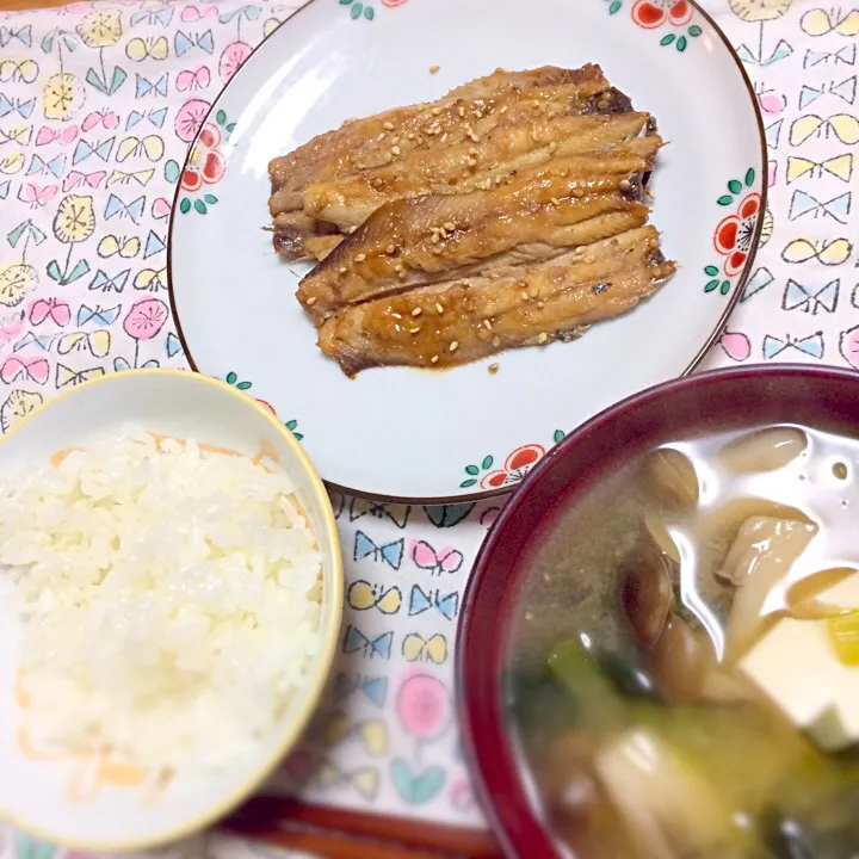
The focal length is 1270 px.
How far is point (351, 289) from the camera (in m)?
0.475
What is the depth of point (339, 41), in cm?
52.5
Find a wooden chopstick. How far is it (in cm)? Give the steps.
Pixel: (357, 832)
Endpoints: (228, 820), (500, 853)
Size in the image = sqrt((500 - 228)^2 + (853 - 820)^2) = 274 px
Physical size: about 8.5 cm
Distance = focal length * physical size / size in the image = 1270 * 8.5 / 274 = 39.4 cm
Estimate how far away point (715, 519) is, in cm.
38.8
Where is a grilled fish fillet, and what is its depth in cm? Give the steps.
Pixel: (480, 229)
Endpoints: (301, 283), (652, 165)
Size in the image = sqrt((652 - 301)^2 + (283 - 165)^2) = 370 px
Physical size: about 13.7 cm
Distance = focal length * physical size / size in the image = 1270 * 13.7 / 370 = 47.0 cm
